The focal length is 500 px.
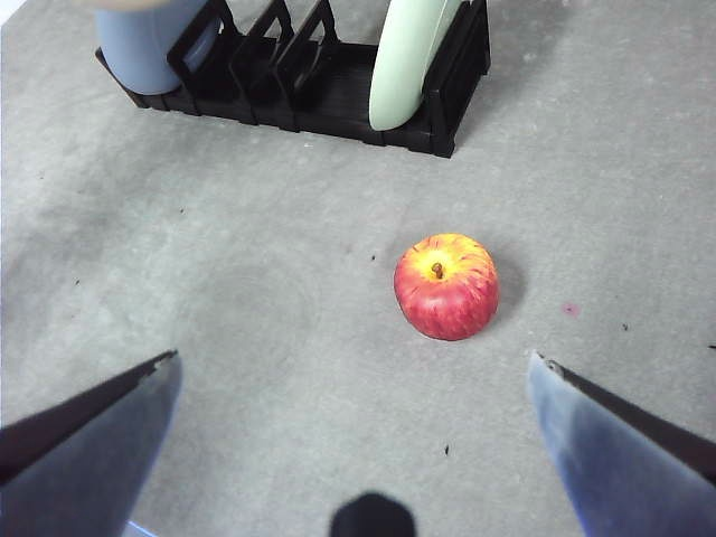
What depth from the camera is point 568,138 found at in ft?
1.43

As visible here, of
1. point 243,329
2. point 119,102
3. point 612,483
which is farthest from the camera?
point 119,102

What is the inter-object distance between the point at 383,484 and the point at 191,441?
0.501 feet

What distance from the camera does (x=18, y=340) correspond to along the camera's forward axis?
0.48 meters

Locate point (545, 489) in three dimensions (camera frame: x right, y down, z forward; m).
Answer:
(0.110, 0.138, 0.314)

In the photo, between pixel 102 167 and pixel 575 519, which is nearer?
pixel 575 519

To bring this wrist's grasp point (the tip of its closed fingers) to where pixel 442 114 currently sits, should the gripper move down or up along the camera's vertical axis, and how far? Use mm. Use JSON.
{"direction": "up", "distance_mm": 151}

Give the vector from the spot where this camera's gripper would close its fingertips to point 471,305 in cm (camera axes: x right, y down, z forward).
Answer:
(6.7, -0.1, 19.0)

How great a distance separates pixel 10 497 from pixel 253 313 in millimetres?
359

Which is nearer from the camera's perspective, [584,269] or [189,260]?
[584,269]

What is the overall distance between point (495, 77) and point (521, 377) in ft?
0.97

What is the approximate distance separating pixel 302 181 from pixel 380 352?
7.70 inches

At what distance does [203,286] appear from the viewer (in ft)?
1.50

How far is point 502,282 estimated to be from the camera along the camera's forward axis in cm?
38.6

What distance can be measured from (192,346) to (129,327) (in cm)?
7.2

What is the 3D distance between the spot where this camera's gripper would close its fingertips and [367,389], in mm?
247

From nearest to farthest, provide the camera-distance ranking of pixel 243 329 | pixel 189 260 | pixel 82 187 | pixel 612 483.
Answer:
pixel 612 483
pixel 243 329
pixel 189 260
pixel 82 187

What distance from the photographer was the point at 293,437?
0.37 meters

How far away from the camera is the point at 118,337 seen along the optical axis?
1.485 ft

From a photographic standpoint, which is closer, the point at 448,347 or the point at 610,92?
the point at 448,347

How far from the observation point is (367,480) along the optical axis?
34.2cm

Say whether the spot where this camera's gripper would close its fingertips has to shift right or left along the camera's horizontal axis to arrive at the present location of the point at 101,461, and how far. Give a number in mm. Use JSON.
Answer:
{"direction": "left", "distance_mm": 49}

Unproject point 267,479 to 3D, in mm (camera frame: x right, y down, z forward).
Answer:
(-70, 151, 359)

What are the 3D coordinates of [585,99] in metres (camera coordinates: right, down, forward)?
(0.194, -0.149, 0.450)

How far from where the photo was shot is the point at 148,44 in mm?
485

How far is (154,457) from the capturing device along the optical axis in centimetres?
11.5

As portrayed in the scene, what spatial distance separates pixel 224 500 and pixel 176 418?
0.08 meters
